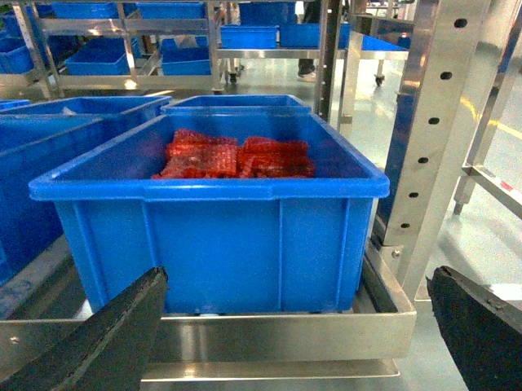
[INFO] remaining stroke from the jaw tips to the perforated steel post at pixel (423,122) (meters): 0.302
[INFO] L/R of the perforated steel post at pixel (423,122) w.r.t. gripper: right
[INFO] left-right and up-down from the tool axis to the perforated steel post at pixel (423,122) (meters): right by 0.169 / down by 0.040
